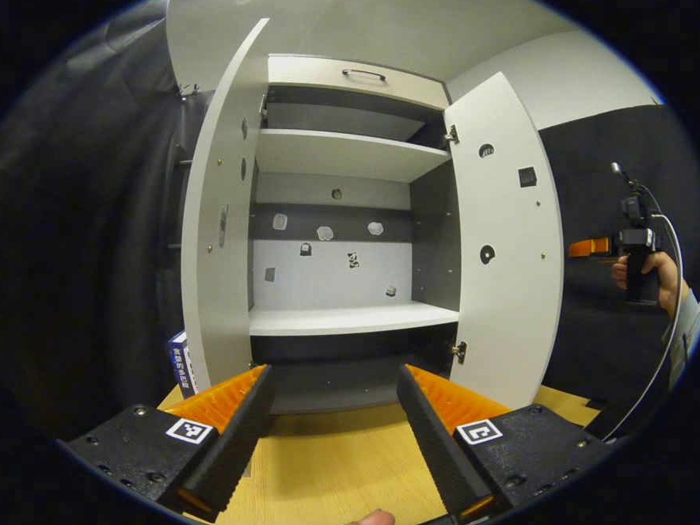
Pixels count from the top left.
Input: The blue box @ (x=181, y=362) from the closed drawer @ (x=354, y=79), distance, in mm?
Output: About 842 mm.
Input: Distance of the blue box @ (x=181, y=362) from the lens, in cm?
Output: It's 42.6 cm away.
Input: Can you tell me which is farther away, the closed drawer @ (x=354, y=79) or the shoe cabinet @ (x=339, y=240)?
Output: The farther one is the shoe cabinet.
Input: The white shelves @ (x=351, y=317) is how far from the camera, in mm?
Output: Its depth is about 563 mm.
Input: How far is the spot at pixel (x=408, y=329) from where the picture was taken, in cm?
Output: Close to 81.4 cm.
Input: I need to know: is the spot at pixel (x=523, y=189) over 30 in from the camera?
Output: no
